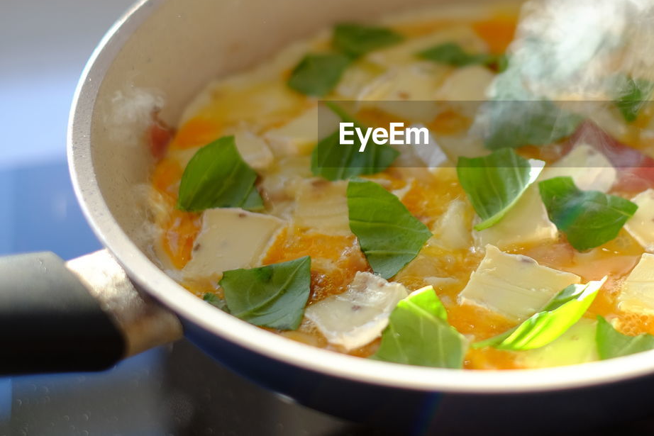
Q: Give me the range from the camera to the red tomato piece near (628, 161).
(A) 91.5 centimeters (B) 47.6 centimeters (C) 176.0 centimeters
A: B
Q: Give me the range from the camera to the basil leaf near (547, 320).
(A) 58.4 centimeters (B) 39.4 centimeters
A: B
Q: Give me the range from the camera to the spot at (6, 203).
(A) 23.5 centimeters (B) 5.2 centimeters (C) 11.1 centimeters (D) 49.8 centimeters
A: D
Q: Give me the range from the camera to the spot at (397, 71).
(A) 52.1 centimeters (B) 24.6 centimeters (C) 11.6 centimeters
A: A
